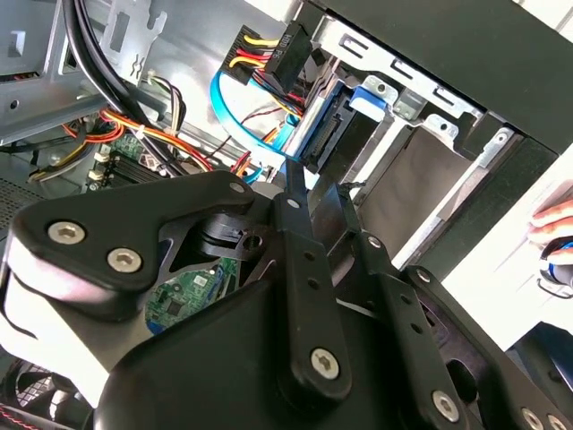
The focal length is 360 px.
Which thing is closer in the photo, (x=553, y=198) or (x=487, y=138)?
(x=487, y=138)

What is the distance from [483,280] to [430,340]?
14.44 inches

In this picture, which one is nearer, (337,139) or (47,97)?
(337,139)

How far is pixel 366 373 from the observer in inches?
2.95

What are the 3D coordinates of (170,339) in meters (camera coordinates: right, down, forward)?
(-0.021, 0.023, 0.064)

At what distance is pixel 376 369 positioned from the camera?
77mm

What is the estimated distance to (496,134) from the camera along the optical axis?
15.9cm

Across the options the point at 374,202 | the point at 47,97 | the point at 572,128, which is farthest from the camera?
the point at 374,202

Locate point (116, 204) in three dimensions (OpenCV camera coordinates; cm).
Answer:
(-3.9, -0.2, 8.1)

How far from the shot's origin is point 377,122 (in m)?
0.175

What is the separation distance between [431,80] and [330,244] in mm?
83

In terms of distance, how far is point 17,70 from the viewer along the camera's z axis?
0.254 meters

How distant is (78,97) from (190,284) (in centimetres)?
22.3

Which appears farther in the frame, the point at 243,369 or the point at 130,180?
the point at 130,180

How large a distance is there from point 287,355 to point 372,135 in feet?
0.451

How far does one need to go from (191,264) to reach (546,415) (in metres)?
0.098

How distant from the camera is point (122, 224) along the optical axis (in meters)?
0.077

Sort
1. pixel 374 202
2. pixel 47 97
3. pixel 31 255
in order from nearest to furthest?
pixel 31 255 < pixel 47 97 < pixel 374 202

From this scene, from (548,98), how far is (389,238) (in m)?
0.143

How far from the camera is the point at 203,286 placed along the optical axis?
0.402 metres

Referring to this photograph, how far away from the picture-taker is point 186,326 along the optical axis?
0.223ft

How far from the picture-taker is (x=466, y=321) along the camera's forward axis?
10.2 cm

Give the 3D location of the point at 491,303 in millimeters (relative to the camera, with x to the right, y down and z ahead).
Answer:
(239, 104, 407)
